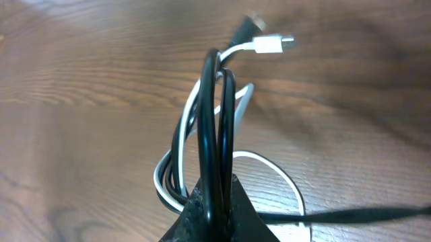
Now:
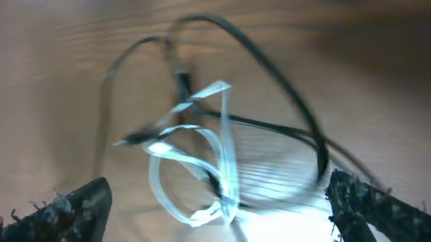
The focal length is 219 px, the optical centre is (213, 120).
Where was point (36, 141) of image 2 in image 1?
[52, 157]
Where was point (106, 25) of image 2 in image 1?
[141, 64]
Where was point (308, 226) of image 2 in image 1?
out of view
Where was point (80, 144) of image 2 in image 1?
[95, 170]
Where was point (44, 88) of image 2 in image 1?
[72, 109]
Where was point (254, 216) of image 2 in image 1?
out of view
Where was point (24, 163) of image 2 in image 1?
[37, 176]
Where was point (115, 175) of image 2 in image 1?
[123, 209]
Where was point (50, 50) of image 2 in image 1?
[85, 75]
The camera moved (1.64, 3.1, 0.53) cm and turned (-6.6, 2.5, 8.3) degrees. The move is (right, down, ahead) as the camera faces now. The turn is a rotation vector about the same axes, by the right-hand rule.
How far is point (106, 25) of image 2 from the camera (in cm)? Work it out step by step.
Same point in image 1: (141, 64)
Lens distortion: small
Without the rotation = (141, 64) rotated by (6.6, -2.5, -8.3) degrees = (118, 48)
Shift in y = 48 − 25 = 23 px
Pixels from centre = 48 − 120 = -72 px
Depth = (focal length × move down − pixels from centre × move ahead) ÷ shift = (219 × 3.1 − (-72) × 0.53) ÷ 23 = (678.9 − (-38.16)) ÷ 23 = 717.06 ÷ 23 = 31.2 cm
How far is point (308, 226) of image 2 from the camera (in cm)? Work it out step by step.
Same point in image 1: out of view, so can't triangulate
Depth by eye ≈ 19.5 cm
